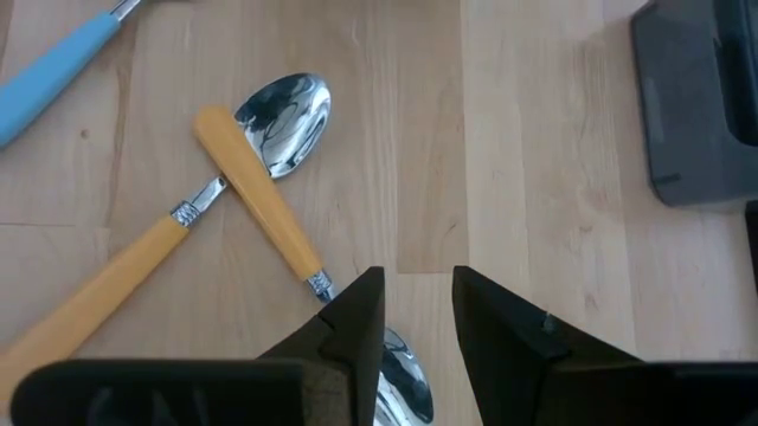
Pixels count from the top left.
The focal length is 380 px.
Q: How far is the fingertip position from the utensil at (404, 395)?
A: 102 mm.
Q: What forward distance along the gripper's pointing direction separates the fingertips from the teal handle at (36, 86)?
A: 75 mm.
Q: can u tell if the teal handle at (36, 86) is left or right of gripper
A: Left.
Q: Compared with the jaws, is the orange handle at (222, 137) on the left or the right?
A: Left.
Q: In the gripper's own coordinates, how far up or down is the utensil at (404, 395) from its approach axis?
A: Down 91 mm.
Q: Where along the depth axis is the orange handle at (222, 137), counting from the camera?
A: 183 mm.
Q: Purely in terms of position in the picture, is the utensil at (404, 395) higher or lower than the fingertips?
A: Lower.
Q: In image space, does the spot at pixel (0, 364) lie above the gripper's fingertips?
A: No.
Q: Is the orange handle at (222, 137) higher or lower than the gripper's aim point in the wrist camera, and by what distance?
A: Up 26 mm.
